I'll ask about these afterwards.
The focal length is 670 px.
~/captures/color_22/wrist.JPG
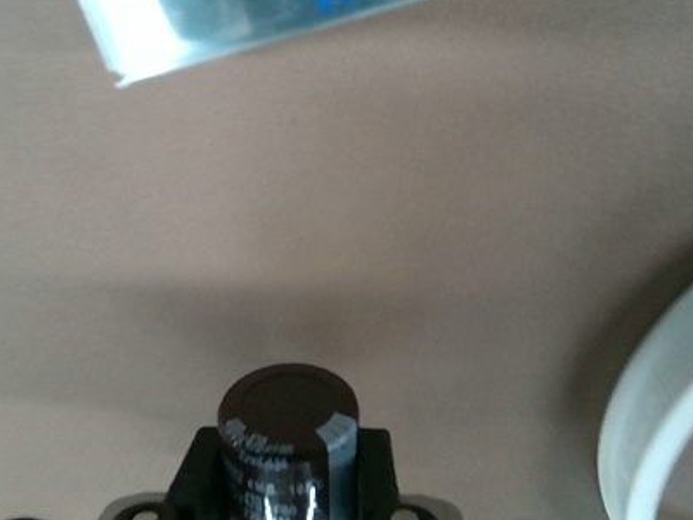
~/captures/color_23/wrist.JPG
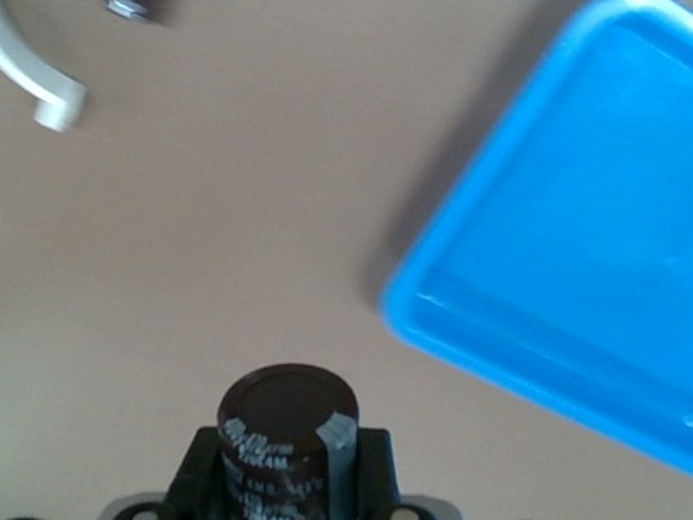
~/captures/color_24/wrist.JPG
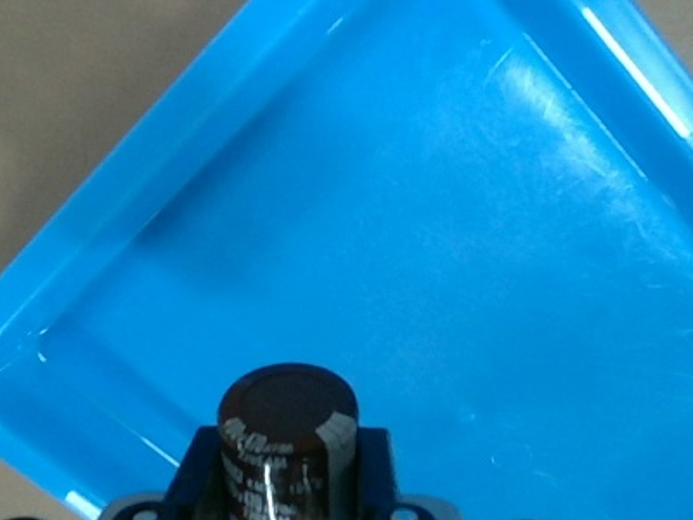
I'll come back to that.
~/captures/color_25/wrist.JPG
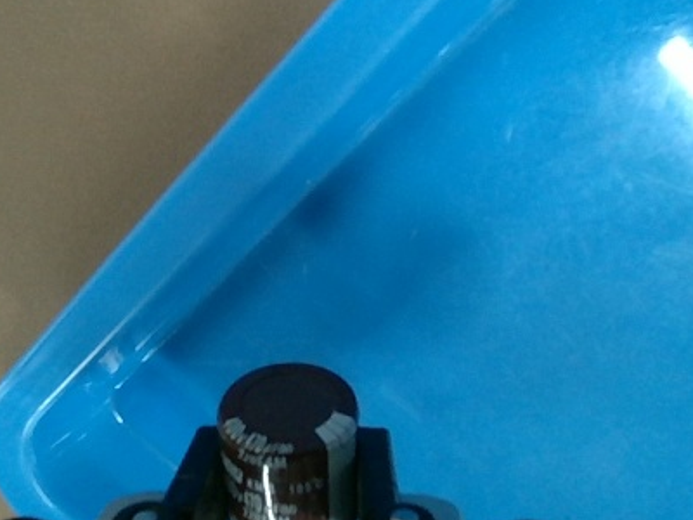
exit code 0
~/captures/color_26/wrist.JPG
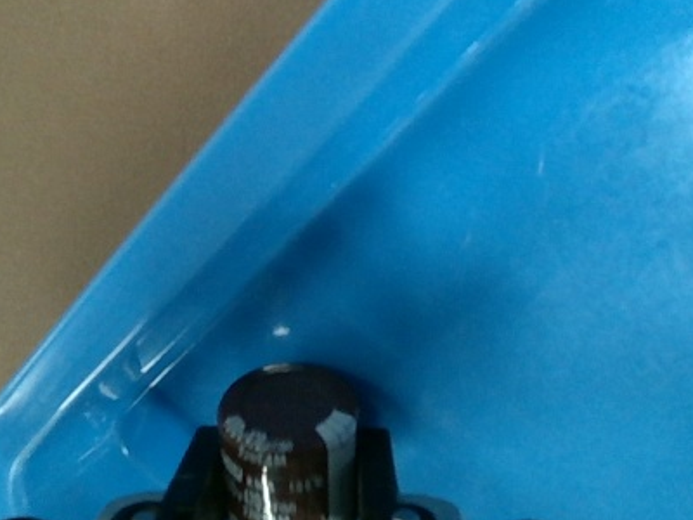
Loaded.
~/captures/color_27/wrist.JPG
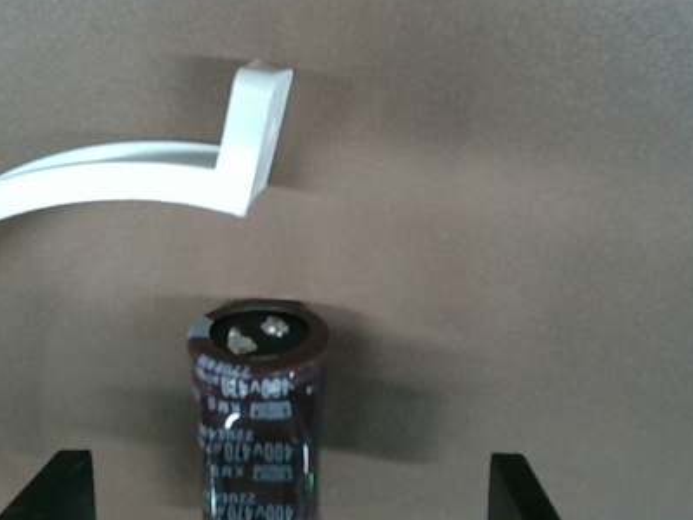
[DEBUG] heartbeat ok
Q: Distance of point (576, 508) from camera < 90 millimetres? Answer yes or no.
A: No.
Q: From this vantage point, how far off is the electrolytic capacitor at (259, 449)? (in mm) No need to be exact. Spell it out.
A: One hundred thirty-eight millimetres.
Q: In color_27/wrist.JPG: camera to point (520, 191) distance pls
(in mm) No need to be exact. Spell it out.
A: One hundred forty-four millimetres.
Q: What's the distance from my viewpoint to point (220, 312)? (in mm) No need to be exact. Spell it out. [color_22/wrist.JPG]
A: One hundred seventy-four millimetres.
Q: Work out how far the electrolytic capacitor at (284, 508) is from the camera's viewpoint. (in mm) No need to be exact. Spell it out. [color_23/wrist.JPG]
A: One hundred thirty-four millimetres.
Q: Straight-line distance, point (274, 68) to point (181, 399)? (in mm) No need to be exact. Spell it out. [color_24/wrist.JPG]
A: One hundred forty-two millimetres.
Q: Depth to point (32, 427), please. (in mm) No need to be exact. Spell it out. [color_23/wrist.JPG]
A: Five hundred sixty-five millimetres.
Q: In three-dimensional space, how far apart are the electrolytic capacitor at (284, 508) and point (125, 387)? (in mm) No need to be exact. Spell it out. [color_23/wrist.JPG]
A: Four hundred forty-one millimetres.
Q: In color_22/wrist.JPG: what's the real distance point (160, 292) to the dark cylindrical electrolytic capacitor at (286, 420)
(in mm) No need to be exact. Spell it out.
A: Fifty-four millimetres.
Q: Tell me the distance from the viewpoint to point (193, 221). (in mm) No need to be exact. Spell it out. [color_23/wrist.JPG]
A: Four hundred sixty millimetres.
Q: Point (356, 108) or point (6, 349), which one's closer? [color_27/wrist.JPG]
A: Point (356, 108).
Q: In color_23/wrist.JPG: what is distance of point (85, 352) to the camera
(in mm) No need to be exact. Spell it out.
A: Five hundred twenty-two millimetres.
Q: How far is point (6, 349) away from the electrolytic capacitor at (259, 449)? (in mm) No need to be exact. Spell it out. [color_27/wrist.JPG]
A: Seventy millimetres.
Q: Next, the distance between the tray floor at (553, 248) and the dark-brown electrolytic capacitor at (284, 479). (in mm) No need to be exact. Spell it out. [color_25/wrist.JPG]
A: Eighty-one millimetres.
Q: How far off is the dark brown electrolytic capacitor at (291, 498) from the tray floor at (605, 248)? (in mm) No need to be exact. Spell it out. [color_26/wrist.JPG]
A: Eighty millimetres.
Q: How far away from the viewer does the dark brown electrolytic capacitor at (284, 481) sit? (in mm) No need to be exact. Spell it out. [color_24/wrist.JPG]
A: One hundred thirty-four millimetres.
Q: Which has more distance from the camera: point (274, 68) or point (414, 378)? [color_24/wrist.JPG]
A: Point (414, 378).
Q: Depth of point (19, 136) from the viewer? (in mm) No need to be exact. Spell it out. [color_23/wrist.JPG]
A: Four hundred thirty-one millimetres.
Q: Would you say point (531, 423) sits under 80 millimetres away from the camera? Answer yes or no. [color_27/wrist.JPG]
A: No.
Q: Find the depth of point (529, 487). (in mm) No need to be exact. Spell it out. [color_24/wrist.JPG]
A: Two hundred eighty-eight millimetres.
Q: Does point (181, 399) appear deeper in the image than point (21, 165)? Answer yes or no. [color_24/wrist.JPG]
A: Yes.
